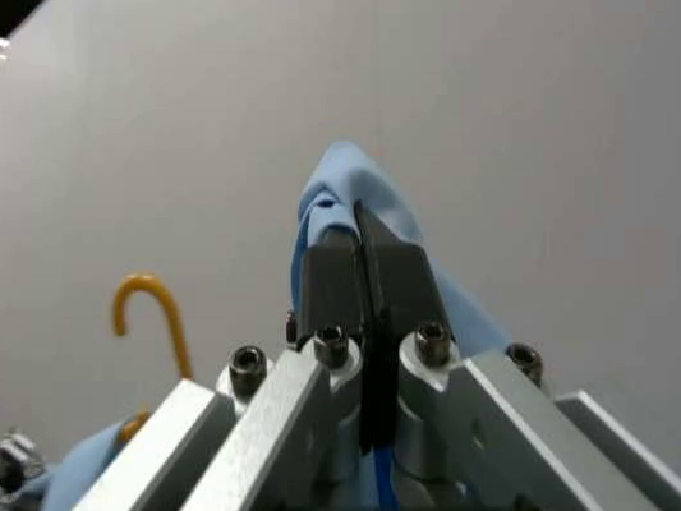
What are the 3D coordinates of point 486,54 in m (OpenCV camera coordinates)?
(0.236, -0.246, 0.682)

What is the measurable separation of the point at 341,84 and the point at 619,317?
0.54m

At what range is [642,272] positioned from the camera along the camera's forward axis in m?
0.54

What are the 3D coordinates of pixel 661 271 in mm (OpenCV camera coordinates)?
(394, 14, 532)

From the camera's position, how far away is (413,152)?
0.73m

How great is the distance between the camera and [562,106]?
615mm

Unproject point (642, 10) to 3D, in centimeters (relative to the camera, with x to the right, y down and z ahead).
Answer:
(41.2, -25.2, 58.2)

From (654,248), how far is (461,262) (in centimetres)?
23.8

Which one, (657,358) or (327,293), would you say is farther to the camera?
(657,358)

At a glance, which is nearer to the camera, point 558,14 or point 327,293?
point 327,293

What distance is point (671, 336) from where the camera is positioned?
0.52m

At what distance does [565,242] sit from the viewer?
23.24 inches

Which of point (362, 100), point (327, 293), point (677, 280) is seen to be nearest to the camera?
point (327, 293)

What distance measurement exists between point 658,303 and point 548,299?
0.12 m

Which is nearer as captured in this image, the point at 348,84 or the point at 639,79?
the point at 639,79

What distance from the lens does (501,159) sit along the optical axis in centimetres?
64.8

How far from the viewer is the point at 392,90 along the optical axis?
2.502ft

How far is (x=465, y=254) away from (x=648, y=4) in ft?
1.15

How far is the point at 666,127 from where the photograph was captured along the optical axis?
54.9 cm

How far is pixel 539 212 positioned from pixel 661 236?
138mm

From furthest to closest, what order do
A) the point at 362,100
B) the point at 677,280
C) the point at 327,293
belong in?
the point at 362,100 → the point at 677,280 → the point at 327,293

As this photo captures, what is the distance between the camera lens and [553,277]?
593 millimetres

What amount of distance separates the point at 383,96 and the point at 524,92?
239 mm
